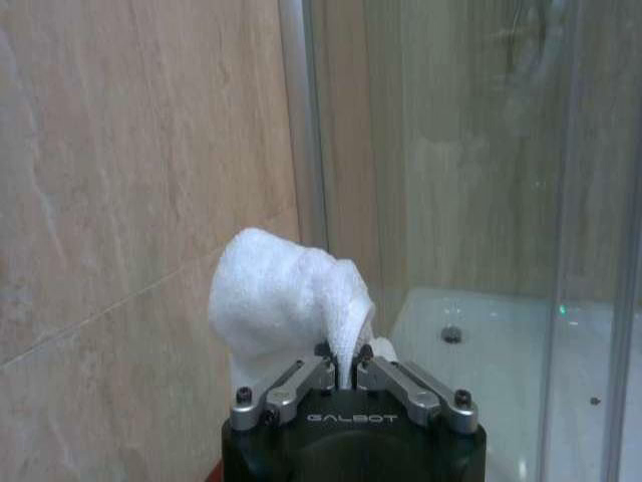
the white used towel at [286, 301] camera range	7.6 inches
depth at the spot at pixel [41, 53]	9.2 inches
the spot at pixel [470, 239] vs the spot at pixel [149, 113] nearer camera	The spot at pixel [149, 113]
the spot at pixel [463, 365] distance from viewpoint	20.3 inches
